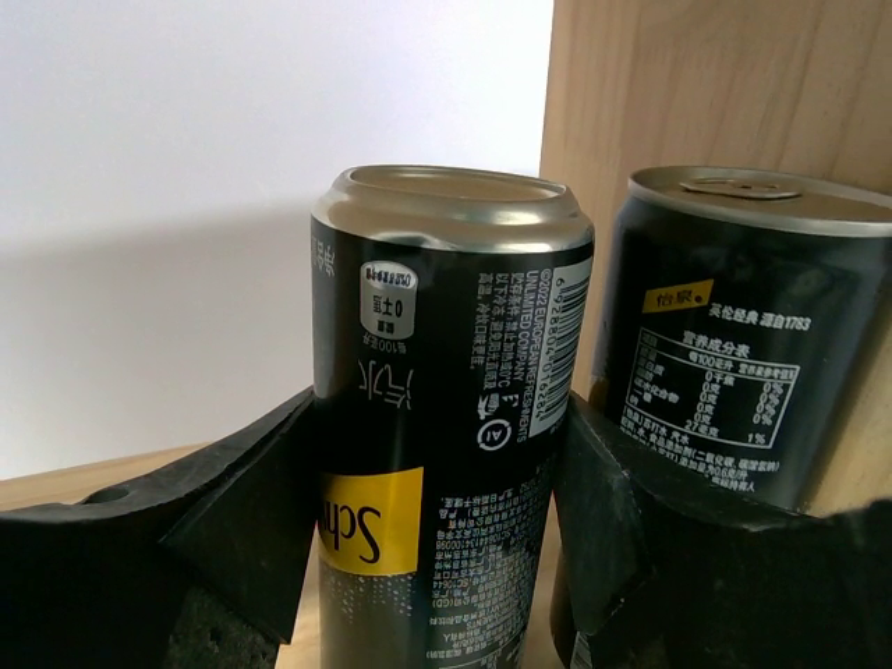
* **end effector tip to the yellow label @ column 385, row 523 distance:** 49 mm.
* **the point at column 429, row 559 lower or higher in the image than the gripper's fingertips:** Lower.
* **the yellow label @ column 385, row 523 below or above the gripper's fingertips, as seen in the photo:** Below.
